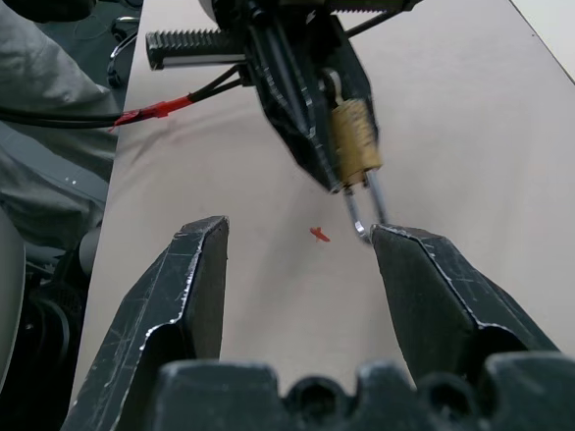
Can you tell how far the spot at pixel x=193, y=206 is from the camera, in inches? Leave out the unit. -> 11.0
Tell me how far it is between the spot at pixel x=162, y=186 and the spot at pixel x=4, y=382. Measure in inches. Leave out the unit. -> 6.7
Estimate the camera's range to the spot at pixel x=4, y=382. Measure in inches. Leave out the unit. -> 9.7
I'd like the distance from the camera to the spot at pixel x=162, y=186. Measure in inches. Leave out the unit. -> 11.5
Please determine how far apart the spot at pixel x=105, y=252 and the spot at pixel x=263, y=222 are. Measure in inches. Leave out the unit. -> 4.7
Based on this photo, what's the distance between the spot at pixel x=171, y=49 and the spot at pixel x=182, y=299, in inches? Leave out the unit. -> 5.0
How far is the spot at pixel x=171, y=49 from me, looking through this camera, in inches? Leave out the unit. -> 6.1
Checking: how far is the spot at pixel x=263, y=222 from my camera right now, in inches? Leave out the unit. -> 10.4
